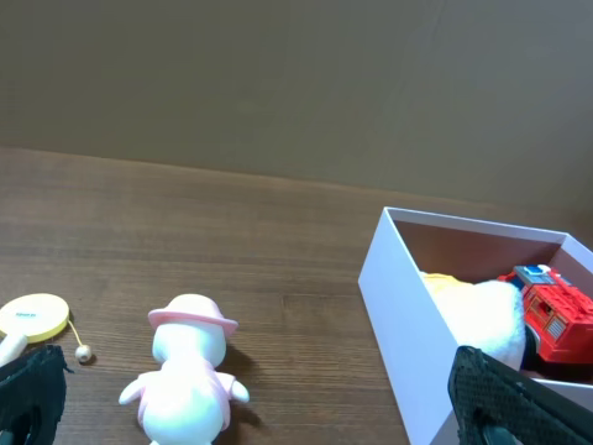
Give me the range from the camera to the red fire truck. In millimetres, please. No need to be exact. 309
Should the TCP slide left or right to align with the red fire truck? right
